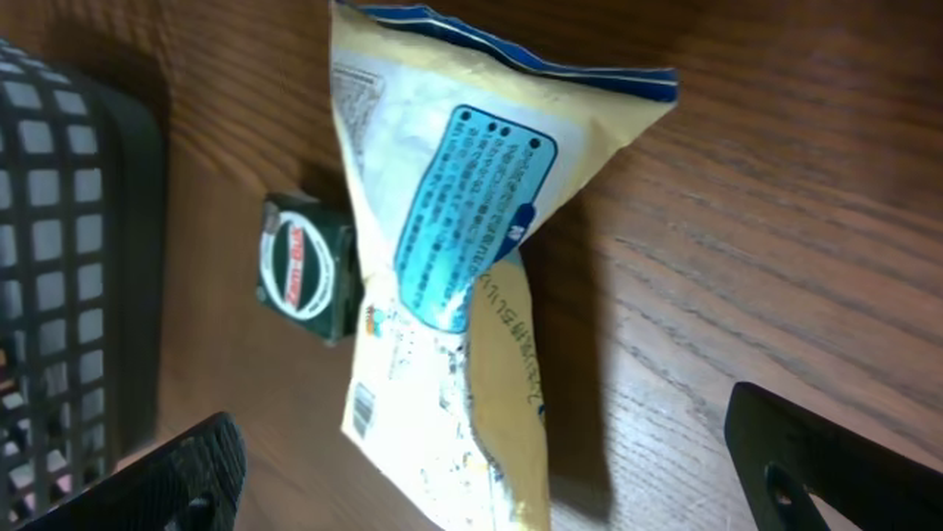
Query: How much farther forward along the gripper's pointing direction is the packet at pixel (482, 127) than the fingertips? No need to be exact.
Result: 2 in
Query: Could you work out how far sideways the hand has to go to line up with the small green box at pixel (310, 288)? No need to be exact.
Result: Left: 3 in
Query: How far must the end effector move forward until its tips are level with the small green box at pixel (310, 288)? No need to be exact.
Result: 6 in
Query: To aim the TCP right at the packet at pixel (482, 127), is that up or down in the image?
Result: Up
